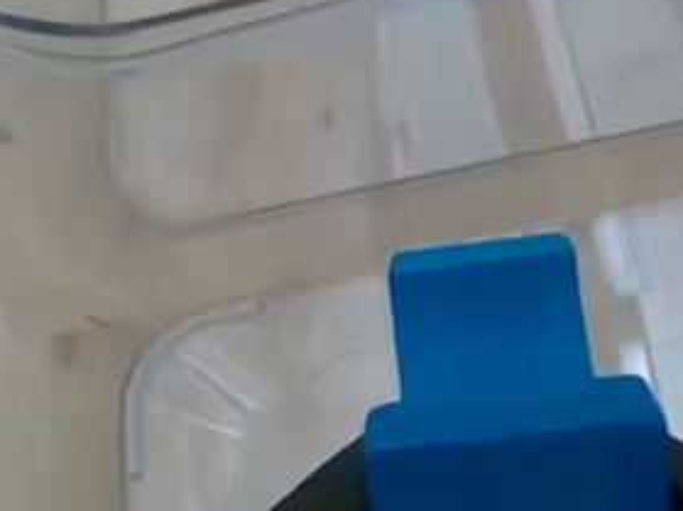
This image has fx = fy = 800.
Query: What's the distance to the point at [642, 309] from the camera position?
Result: About 18 centimeters.
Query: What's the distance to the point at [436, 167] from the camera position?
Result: About 21 centimeters.
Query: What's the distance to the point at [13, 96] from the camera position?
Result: About 26 centimeters.
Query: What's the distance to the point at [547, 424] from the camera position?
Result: About 8 centimeters.
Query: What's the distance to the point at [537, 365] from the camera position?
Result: About 9 centimeters.
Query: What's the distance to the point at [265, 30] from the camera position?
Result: About 24 centimeters.
